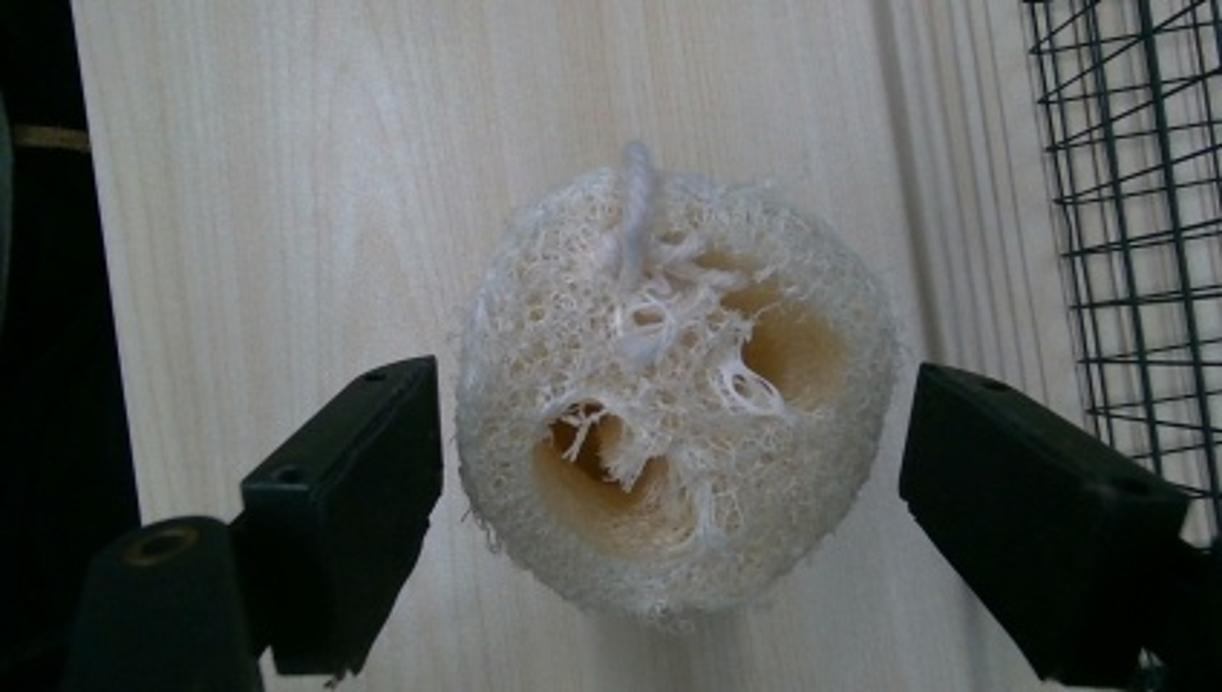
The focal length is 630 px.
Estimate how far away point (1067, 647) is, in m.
0.066
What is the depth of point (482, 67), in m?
0.161
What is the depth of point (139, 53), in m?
0.162
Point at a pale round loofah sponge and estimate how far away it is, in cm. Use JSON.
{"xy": [670, 433], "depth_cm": 8.3}
